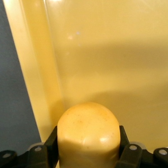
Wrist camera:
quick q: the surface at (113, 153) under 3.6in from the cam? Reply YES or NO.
NO.
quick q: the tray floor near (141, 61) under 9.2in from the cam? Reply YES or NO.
YES.
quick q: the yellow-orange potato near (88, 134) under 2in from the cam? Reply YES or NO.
NO.
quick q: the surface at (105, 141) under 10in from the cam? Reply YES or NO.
YES.
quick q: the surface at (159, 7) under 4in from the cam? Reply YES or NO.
NO.
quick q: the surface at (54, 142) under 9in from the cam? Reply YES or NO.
YES.
